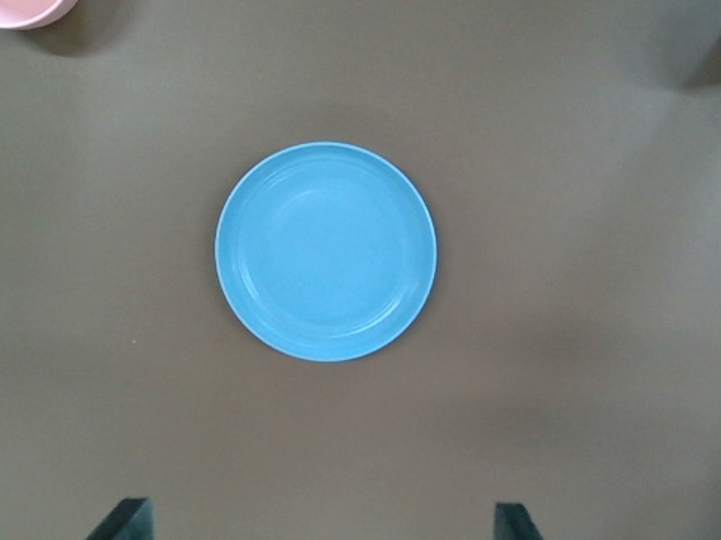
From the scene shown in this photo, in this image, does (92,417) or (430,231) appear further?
(92,417)

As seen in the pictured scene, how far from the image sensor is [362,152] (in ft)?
1.71

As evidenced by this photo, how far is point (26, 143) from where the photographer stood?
21.20 inches

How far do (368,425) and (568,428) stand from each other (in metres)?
0.20

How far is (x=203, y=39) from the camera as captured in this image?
52.2cm

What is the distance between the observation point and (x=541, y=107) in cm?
52.6

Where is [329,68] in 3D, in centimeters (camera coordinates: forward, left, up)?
(52.4, 2.7, 17.8)

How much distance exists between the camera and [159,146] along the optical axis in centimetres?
53.7

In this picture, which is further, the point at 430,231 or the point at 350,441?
the point at 350,441

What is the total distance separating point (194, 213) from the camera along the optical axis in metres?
0.55

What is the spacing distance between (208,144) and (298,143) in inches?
3.23

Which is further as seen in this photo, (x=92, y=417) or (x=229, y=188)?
(x=92, y=417)

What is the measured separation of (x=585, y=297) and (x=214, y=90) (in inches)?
15.47

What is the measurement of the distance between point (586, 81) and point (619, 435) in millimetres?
344

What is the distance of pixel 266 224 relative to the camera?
0.54m

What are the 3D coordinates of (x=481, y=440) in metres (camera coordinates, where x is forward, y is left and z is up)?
(0.576, -0.122, -0.172)

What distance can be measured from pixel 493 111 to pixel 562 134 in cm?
6.6

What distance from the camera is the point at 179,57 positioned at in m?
0.52

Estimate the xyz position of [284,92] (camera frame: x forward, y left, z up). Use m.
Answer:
(0.528, 0.067, 0.158)

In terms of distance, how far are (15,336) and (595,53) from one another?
1.984 ft

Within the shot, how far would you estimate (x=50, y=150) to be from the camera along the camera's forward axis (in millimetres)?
539
